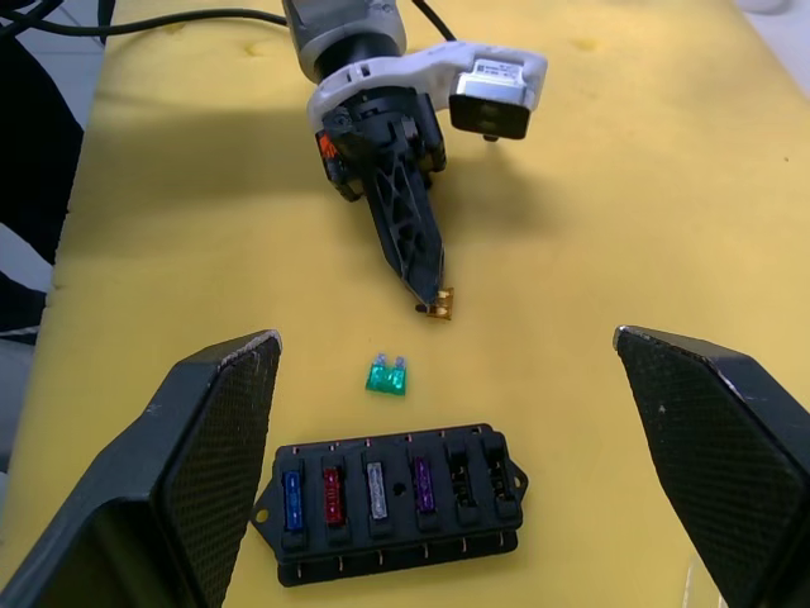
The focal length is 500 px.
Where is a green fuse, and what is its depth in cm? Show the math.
Pixel: (389, 379)
Edges: (370, 372), (406, 377)
Size in pixels = √((406 - 370)² + (377 - 372)²) = 36 px
True size ≈ 1.7 cm
Distance = focal length × true size / size in pixels = 500 × 1.7 / 36 = 23.6 cm
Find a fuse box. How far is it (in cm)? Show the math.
Pixel: (394, 503)
Edges: (380, 436), (400, 567)
Size in pixels = √((400 - 380)² + (567 - 436)²) = 133 px
True size ≈ 4.9 cm
Distance = focal length × true size / size in pixels = 500 × 4.9 / 133 = 18.4 cm
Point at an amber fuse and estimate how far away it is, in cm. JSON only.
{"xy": [442, 308], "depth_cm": 25.0}
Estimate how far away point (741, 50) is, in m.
0.417
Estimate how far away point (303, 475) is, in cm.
18.1
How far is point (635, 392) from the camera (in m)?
0.100
